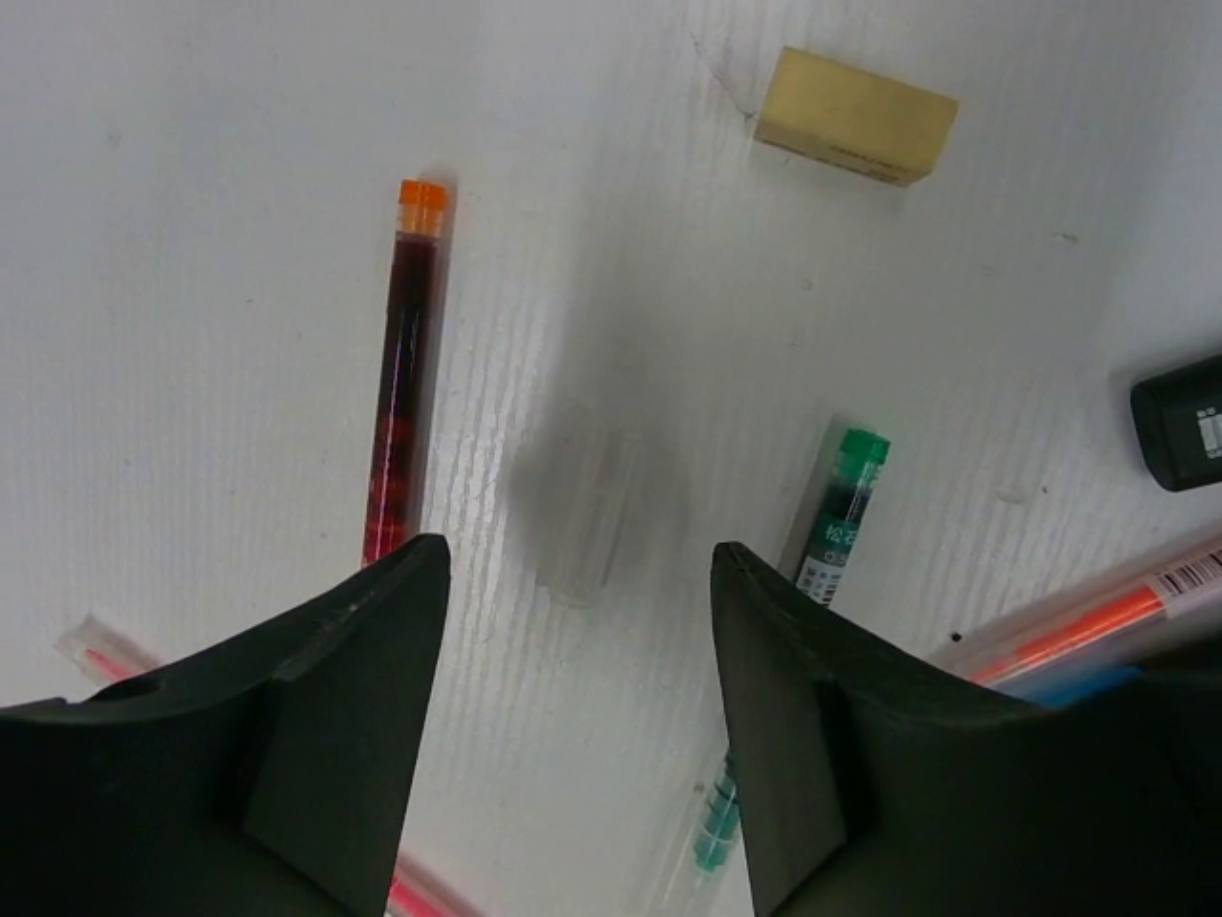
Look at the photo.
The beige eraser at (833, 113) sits 13 cm from the camera.
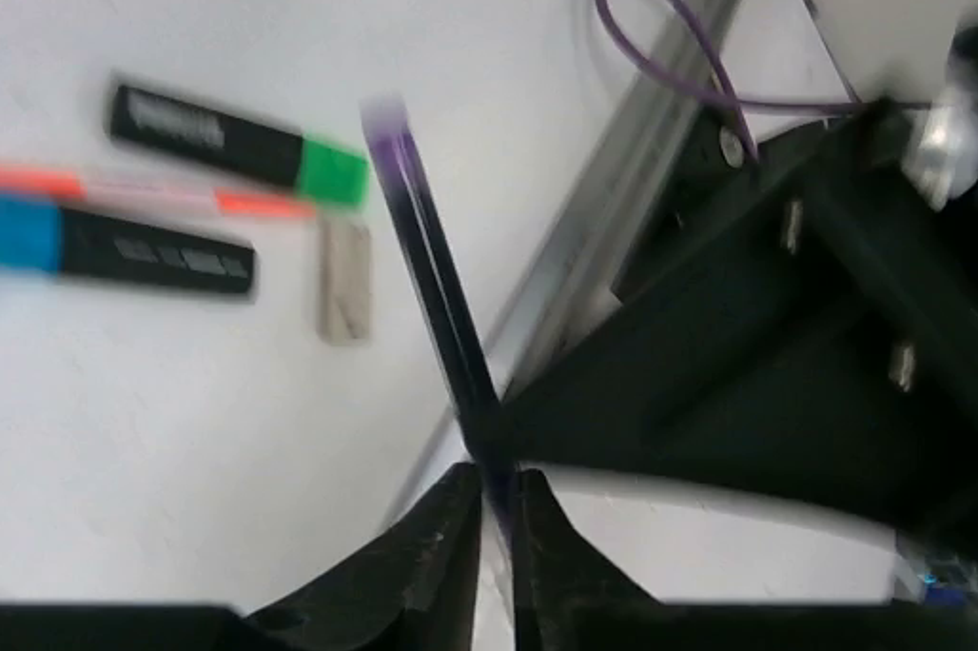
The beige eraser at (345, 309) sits 33 cm from the camera.
